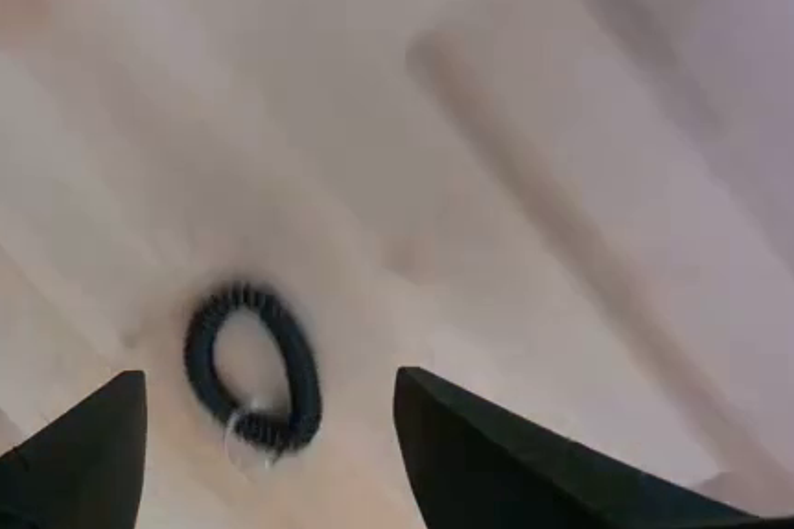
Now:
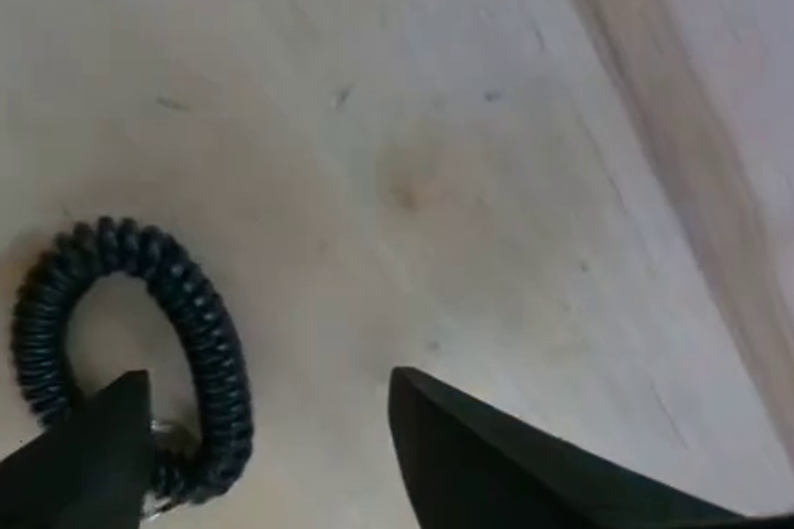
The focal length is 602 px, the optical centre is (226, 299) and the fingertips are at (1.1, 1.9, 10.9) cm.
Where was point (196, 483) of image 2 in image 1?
[289, 437]
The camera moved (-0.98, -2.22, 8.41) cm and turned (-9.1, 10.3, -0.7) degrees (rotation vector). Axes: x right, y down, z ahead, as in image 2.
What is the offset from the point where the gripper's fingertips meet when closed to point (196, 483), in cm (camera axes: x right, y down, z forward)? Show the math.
Match in image 1: (289, 437)
Lens distortion: small
With the camera's turn undone = (289, 437) rotated by (9.1, -10.3, 0.7) degrees = (179, 339)
Shift in y = 339 − 483 = -144 px
Pixels from centre = 339 − 299 = 40 px
Depth = (focal length × move down − pixels from centre × move ahead) / shift = (602 × (-2.22) − 40 × 8.41) / (-144) = (-1336.44 − 336.4) / (-144) = -1672.84 / (-144) = 11.6 cm
Right of the camera = (x − centre x) × depth / focal length = (196 − 226) × 11.6 / 602 = -0.6 cm
Down from the camera = (y − centre y) × depth / focal length = (483 − 299) × 11.6 / 602 = 3.5 cm
From the fingertips = (right, down, depth) − fingertips = (-0.6, 3.5, 11.6) − (1.1, 1.9, 10.9) = (-1.7, 1.6, 0.7) cm
Between the fingers? no
